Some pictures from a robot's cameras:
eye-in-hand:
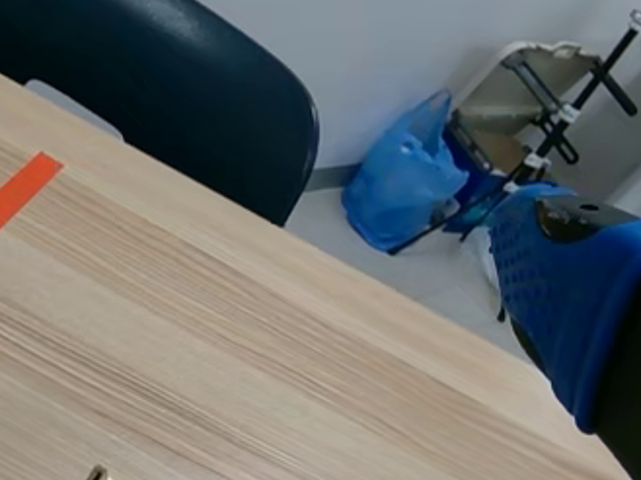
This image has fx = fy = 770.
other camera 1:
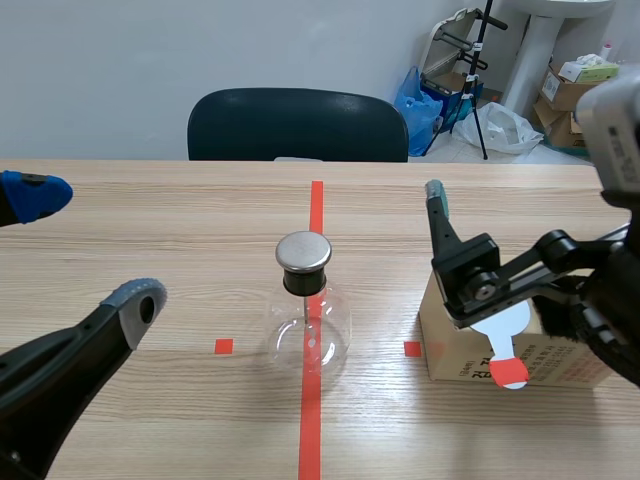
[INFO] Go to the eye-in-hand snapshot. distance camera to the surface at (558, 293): 10.3 centimeters
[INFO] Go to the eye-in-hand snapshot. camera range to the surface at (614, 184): 230.6 centimeters
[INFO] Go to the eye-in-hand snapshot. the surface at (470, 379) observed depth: 56.6 centimeters
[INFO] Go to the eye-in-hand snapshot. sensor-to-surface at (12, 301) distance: 41.6 centimeters
